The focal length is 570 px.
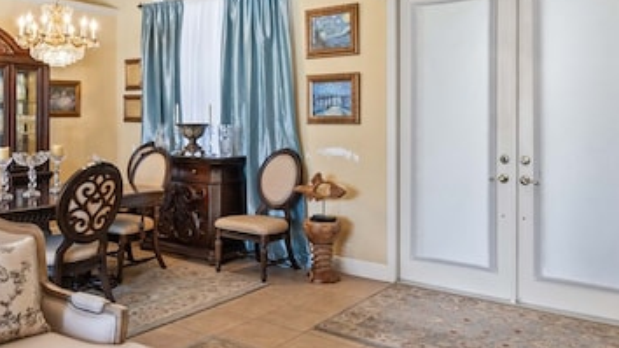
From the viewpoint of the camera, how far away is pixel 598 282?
4.02m

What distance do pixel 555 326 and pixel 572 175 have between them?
1002 millimetres

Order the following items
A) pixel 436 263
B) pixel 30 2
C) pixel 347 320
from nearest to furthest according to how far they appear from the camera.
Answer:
pixel 347 320, pixel 436 263, pixel 30 2

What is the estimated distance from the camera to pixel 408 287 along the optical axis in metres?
4.70

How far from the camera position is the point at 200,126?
18.0 feet

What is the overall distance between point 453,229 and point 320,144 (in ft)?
4.38

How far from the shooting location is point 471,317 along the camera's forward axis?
404 cm

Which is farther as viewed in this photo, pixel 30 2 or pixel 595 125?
pixel 30 2

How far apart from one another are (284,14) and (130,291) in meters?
2.72

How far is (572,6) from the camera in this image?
155 inches

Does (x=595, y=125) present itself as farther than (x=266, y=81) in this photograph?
No

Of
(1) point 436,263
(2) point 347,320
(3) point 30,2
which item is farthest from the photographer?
(3) point 30,2

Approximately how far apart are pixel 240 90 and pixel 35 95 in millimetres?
2092

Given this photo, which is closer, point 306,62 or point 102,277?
point 102,277

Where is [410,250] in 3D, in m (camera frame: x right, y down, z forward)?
(0.81, 0.62, 4.79)

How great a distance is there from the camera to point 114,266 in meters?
5.03

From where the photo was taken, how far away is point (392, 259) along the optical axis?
15.8ft

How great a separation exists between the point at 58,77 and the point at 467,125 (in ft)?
14.7

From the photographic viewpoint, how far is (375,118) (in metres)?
4.80

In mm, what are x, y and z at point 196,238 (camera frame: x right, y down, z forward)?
(-1070, 602, 5402)

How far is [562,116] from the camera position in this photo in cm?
405

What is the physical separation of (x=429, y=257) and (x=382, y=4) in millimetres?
2090

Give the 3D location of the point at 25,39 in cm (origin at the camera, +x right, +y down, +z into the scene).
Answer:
(-218, -103, 419)
